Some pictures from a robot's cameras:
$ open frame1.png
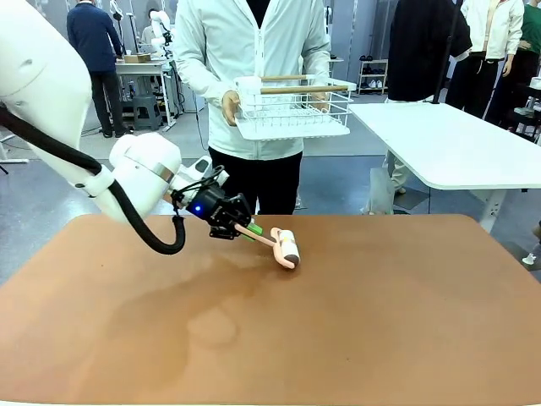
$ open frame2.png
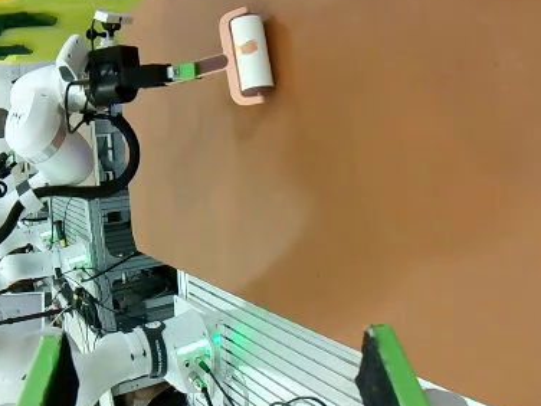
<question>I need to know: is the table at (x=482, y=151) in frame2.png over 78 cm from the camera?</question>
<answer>no</answer>
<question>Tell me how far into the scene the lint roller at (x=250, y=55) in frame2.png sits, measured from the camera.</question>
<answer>68.7 cm</answer>
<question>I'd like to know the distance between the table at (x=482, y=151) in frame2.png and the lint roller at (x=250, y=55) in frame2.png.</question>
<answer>35.5 cm</answer>
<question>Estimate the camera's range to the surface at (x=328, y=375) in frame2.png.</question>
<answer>83.8 cm</answer>
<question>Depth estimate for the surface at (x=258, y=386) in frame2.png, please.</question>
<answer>102.3 cm</answer>
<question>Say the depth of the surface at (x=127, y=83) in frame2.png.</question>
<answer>75.1 cm</answer>
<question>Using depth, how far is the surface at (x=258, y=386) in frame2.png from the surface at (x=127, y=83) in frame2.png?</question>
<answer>64.7 cm</answer>
